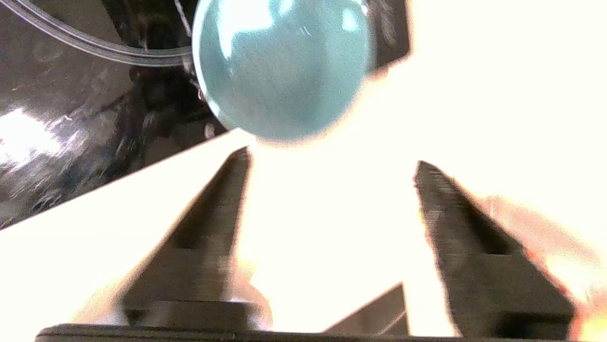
[request] How far away from the viewer does point (x=108, y=254) sit? Measure in cm.
[reply] 25.0 centimetres
[request] Give me the difference in range between point (x=344, y=288) and point (x=113, y=76), the first being farther. Measure in cm.
[reply] 16.5 centimetres
[request] Report the depth value at point (x=490, y=18). Measure in cm.
[reply] 32.8 centimetres
[request] how much deeper in the frame is point (x=406, y=232) than point (x=428, y=50)
Measure in cm.
[reply] 8.4 centimetres
[request] Give me the range from the camera to point (x=414, y=119). Measure in cm.
[reply] 34.4 centimetres
